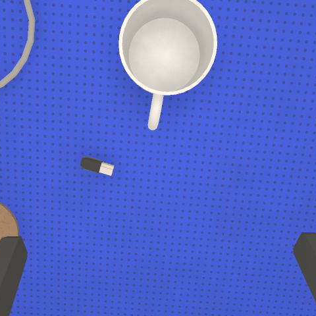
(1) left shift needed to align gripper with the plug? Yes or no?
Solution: yes
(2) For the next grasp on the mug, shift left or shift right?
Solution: right
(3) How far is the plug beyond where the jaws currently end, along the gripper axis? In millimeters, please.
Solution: ~205mm
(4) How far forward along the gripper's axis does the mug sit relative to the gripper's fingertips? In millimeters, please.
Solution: ~270mm
